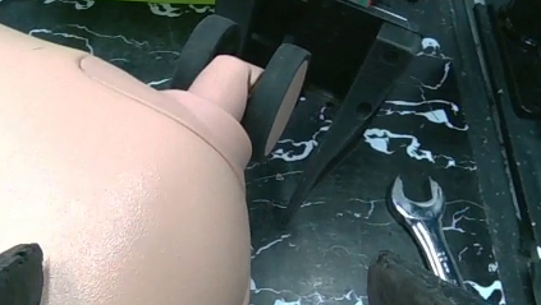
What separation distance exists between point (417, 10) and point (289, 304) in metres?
0.317

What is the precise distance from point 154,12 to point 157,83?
0.264 ft

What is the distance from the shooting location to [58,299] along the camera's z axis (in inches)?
5.62

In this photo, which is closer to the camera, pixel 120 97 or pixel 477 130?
pixel 120 97

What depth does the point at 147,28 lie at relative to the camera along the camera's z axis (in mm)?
493

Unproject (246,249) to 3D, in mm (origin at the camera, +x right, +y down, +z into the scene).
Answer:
(-9, 34, 190)

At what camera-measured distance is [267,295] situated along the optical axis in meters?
0.386

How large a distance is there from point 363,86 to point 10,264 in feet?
0.704

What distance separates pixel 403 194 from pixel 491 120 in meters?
0.121

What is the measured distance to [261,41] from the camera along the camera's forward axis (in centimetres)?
31.1

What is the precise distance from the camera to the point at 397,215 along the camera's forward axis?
0.432 meters

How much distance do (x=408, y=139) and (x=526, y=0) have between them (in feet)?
0.546

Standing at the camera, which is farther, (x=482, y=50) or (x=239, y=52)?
(x=482, y=50)

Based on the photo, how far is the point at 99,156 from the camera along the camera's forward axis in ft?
0.542

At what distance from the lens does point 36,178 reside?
0.511 feet

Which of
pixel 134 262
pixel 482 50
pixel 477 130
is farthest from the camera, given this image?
pixel 482 50

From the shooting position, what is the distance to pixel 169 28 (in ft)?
1.627

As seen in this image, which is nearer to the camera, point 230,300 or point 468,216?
point 230,300

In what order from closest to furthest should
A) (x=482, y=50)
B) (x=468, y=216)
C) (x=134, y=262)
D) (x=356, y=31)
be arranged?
(x=134, y=262)
(x=356, y=31)
(x=468, y=216)
(x=482, y=50)

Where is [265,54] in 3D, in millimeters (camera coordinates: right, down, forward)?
(-4, -55, 317)

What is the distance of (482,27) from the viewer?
55.3 centimetres

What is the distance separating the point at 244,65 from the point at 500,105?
0.347 m

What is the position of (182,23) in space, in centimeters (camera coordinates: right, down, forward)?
(-8.1, -11.6, 50.1)
